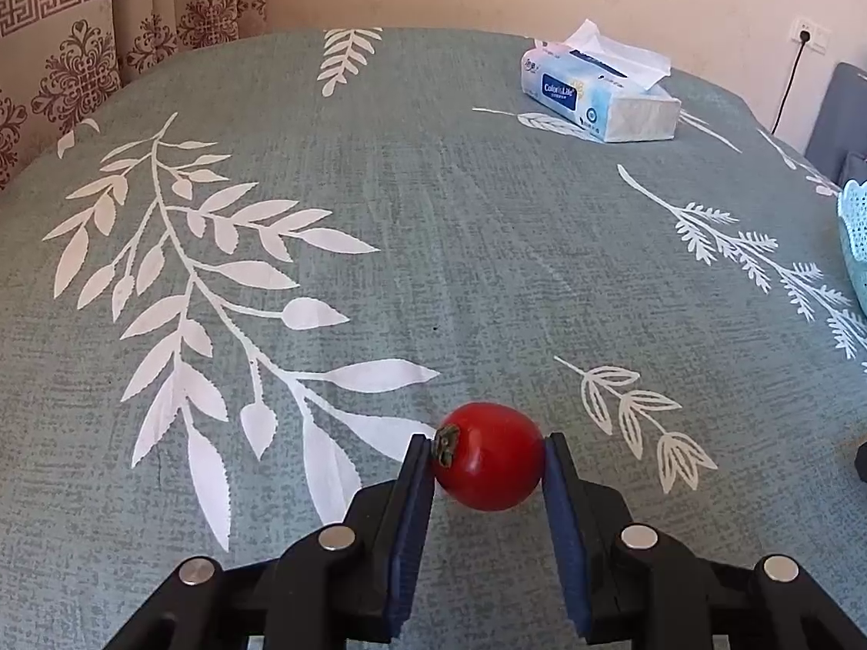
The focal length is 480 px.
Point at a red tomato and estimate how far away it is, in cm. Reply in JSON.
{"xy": [485, 449], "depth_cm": 10.9}
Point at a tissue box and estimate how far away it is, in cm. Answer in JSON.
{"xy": [579, 88], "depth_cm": 34.8}
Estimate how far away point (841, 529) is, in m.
0.14
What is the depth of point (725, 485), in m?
0.16
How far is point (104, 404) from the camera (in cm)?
14.0
